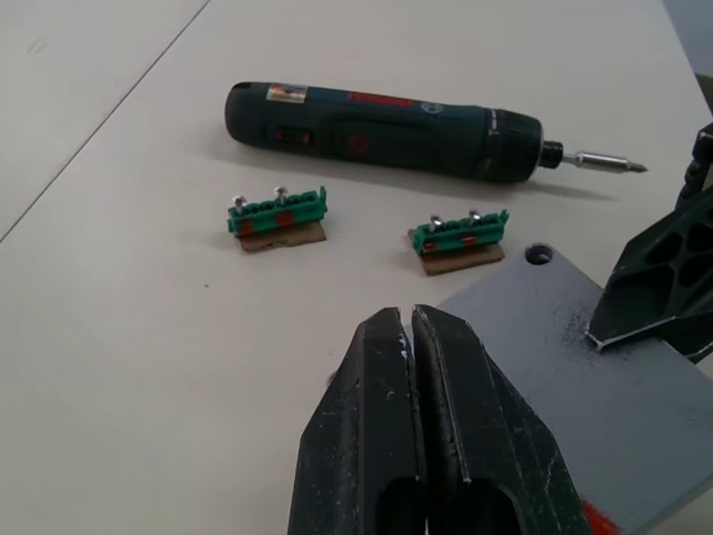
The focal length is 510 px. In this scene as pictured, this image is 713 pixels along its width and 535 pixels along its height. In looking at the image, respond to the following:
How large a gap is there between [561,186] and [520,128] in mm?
48

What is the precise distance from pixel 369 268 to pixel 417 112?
8.4cm

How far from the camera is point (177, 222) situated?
23.4cm

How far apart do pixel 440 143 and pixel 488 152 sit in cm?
2.4

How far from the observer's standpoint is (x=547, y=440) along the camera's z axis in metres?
0.064

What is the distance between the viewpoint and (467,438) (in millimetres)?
60

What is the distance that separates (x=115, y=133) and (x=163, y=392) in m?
0.159

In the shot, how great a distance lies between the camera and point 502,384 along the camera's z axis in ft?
0.230

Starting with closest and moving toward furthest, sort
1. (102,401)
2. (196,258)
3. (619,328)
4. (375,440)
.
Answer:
(375,440)
(619,328)
(102,401)
(196,258)

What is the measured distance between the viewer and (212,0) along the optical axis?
37.6 cm

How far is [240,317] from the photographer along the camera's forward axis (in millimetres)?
204

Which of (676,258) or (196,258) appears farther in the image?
(196,258)

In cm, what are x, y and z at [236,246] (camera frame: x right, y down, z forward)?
(-5.4, -0.9, 22.8)

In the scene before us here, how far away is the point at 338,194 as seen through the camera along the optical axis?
10.15 inches

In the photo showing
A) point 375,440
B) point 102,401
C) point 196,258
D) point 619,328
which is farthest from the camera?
point 196,258

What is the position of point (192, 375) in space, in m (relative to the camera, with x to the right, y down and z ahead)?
(-0.060, 0.039, 0.183)

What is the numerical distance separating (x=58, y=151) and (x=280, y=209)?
0.125 m

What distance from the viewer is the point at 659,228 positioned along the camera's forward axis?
12.6 cm

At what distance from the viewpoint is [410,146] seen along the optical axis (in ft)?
0.839

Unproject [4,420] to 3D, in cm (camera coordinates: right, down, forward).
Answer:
(-11.8, 5.1, 16.5)

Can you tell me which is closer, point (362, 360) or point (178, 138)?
point (362, 360)

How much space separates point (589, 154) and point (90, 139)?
0.262m

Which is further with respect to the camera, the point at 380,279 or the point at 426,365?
the point at 380,279
